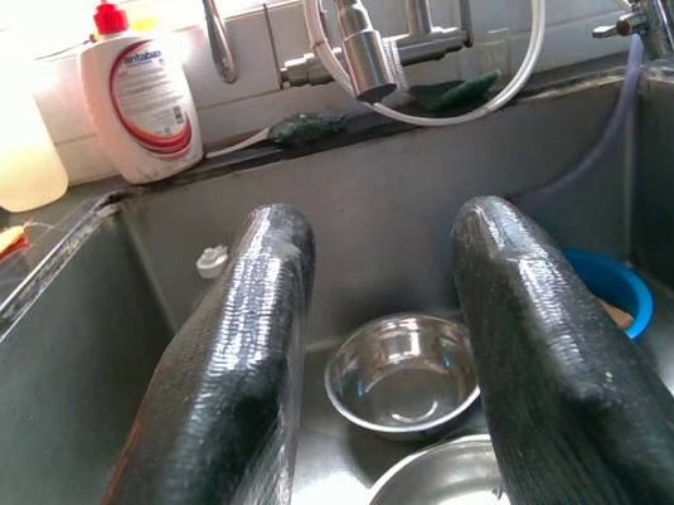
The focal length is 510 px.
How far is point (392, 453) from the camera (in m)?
0.408
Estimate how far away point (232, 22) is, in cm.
49.8
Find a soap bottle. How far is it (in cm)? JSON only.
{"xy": [140, 90], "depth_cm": 45.2}
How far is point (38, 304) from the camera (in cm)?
32.0
